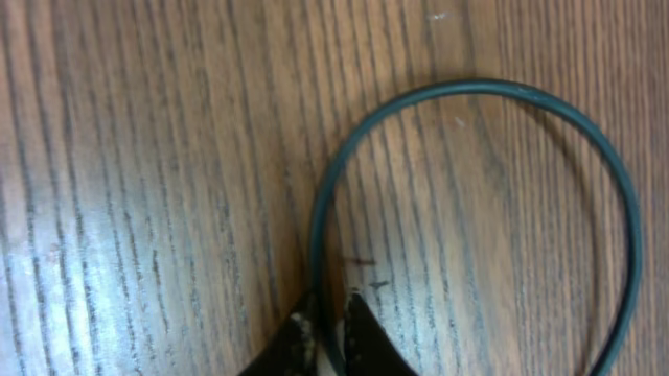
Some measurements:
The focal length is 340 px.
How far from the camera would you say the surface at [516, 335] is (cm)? The estimated depth of the surface at [516, 335] from the camera is 11.3 centimeters.
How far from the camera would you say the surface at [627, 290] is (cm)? The estimated depth of the surface at [627, 290] from the camera is 11.9 centimeters.
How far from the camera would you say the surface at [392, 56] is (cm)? The estimated depth of the surface at [392, 56] from the camera is 10.0 centimeters.
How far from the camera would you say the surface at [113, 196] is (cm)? The estimated depth of the surface at [113, 196] from the camera is 9.0 centimeters.
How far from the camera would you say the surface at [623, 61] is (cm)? The estimated depth of the surface at [623, 61] from the camera is 11.2 centimeters.
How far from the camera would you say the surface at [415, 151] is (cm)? The estimated depth of the surface at [415, 151] from the camera is 10.3 centimeters.
